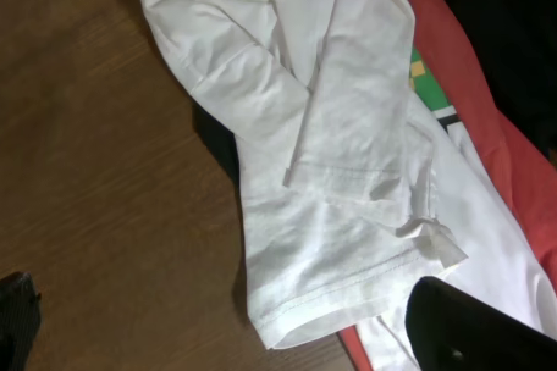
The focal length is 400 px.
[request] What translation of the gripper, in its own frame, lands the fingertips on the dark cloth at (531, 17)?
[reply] In gripper coordinates, the offset from the fingertips to the dark cloth at (531, 17) is 23.3 centimetres right, 3.9 centimetres up and 24.2 centimetres forward.
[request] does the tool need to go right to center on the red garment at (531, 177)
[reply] yes
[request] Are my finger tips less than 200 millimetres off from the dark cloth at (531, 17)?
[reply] no
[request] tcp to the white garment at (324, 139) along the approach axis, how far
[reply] 17.2 centimetres more.
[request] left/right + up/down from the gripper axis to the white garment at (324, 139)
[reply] Move the gripper 6.7 centimetres right and 3.3 centimetres down.
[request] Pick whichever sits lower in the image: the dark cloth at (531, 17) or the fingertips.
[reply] In the image, the fingertips appear lower than the dark cloth at (531, 17).
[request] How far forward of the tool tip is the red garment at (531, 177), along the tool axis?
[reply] It's 17.3 centimetres.
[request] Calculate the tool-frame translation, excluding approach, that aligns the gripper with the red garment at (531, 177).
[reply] The in-plane displacement from the gripper axis to the red garment at (531, 177) amounts to 21.7 centimetres right and 6.1 centimetres down.
